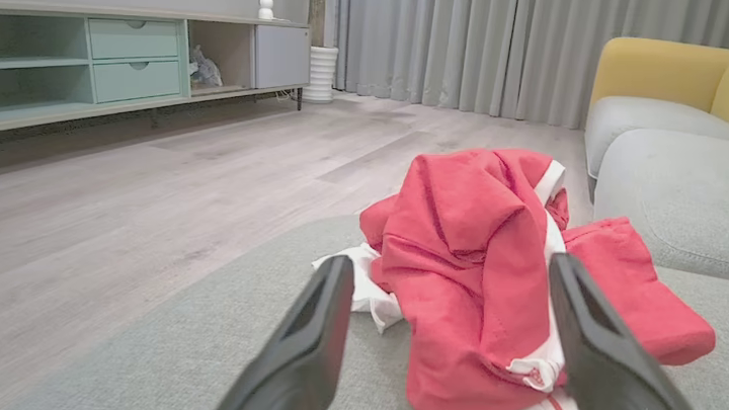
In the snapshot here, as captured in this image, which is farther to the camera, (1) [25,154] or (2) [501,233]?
(1) [25,154]

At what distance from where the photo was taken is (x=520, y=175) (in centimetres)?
30.6

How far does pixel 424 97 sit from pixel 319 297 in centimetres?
388.8

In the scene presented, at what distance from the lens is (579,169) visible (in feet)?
7.62

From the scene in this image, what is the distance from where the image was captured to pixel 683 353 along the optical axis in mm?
233

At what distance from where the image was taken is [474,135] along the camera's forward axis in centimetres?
288.3

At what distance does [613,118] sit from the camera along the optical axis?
6.190ft

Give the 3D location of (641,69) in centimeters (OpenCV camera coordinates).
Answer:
(151.2, -75.3, 253.2)

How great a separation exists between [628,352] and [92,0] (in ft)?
8.35

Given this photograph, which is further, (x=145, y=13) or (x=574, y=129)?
(x=574, y=129)

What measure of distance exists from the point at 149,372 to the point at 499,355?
0.20m

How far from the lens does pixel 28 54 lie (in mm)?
1891

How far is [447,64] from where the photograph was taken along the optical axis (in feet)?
12.23

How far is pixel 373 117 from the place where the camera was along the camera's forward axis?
121.89 inches

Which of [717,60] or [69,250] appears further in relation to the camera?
[717,60]

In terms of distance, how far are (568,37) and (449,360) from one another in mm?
3636

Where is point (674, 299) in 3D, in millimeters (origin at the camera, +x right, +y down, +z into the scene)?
(175, 53, 253)
